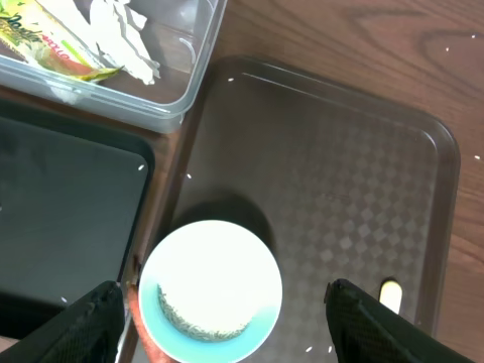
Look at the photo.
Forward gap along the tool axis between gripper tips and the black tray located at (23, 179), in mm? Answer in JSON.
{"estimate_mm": 208}
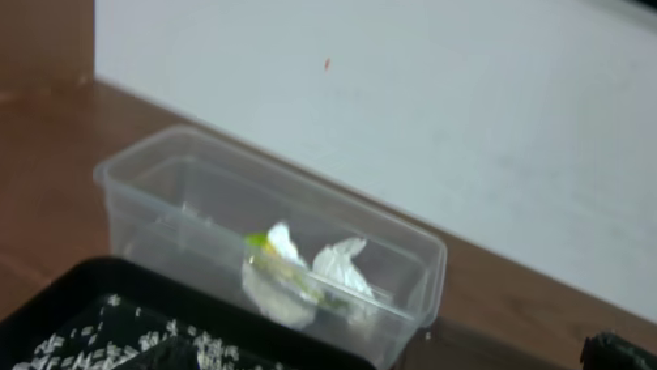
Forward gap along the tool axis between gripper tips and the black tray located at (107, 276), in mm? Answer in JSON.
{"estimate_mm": 228}
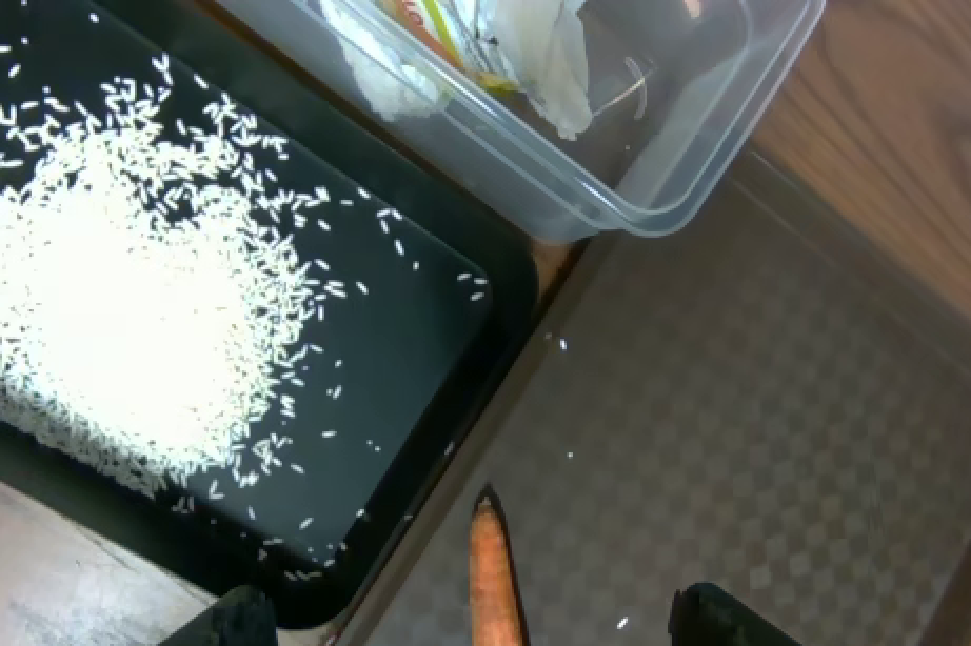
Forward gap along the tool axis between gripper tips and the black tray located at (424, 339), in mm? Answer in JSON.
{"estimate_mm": 225}
